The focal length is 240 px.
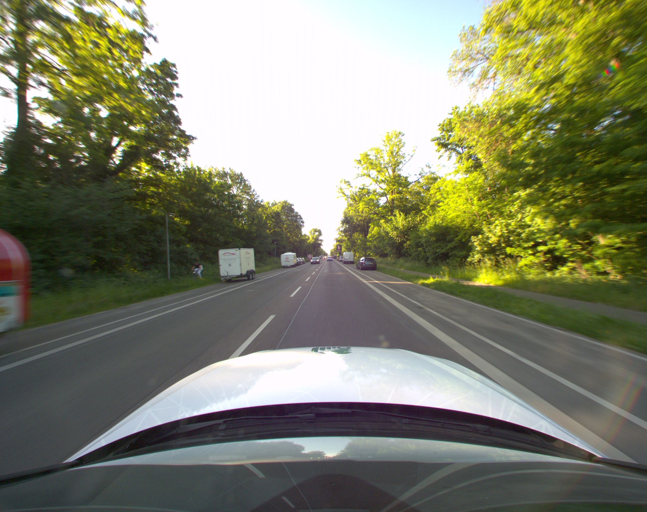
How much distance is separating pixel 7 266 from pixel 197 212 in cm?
3077

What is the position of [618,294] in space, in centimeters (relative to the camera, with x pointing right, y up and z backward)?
(915, -123, -761)

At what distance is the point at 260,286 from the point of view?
13277 millimetres

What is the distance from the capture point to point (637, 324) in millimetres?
5011

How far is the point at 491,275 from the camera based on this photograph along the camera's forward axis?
13528 mm

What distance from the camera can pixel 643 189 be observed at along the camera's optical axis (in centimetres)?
869

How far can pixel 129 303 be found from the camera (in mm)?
9755

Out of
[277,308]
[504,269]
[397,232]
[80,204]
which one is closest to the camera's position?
[277,308]

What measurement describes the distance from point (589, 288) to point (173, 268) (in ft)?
82.7

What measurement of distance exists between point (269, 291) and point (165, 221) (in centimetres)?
1347

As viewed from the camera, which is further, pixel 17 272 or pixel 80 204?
pixel 80 204

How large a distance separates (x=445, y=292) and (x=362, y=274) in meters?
9.58

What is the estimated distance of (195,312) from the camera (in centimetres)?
722

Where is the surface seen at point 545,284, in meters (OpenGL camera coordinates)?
(9.15, -1.23, -10.18)

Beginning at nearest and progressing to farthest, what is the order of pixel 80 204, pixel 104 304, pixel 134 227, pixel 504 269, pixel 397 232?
1. pixel 104 304
2. pixel 80 204
3. pixel 134 227
4. pixel 504 269
5. pixel 397 232

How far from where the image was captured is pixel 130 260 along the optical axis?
19196mm

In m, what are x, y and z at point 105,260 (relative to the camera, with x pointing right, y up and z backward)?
(-15.09, -0.40, -16.44)

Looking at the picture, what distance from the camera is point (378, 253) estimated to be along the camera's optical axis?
48.9 meters

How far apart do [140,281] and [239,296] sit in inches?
431

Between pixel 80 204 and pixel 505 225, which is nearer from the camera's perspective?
pixel 80 204

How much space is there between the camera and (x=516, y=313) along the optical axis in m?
6.42

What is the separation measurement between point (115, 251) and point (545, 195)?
26990 mm

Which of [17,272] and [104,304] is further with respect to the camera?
[104,304]
